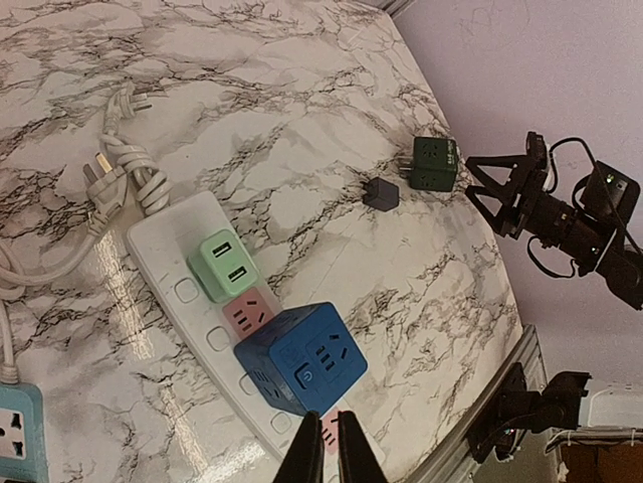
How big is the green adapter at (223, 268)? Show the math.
True size ≈ 4.0 cm
Edges: (205, 239), (240, 294)
Size in the image = √((240 − 205)² + (294 − 239)²) = 65 px
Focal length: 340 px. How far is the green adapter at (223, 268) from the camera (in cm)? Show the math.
Distance = focal length × true size ÷ size in the image = 340 × 4.0 ÷ 65 = 20.9 cm
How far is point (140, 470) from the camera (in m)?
0.193
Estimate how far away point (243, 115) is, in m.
0.327
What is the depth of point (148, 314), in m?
0.233
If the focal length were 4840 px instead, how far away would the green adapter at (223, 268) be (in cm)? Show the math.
Distance = focal length × true size ÷ size in the image = 4840 × 4.0 ÷ 65 = 297.8 cm
